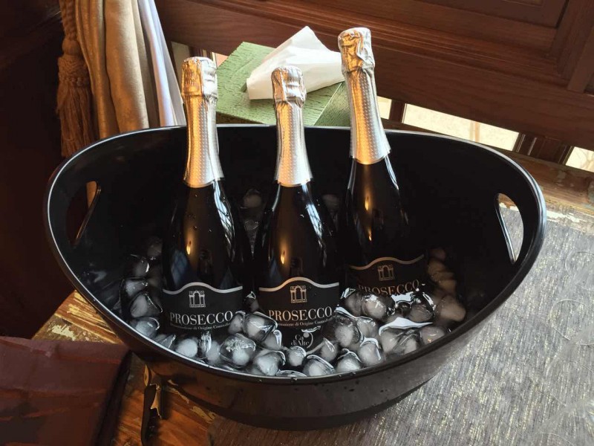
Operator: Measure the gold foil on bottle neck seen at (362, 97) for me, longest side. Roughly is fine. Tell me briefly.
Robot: I'd say 124 millimeters.
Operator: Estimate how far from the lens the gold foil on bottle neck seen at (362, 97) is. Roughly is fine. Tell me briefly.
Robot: About 693 millimeters from the camera.
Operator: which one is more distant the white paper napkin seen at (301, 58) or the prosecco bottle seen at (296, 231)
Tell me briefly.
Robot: The white paper napkin is further.
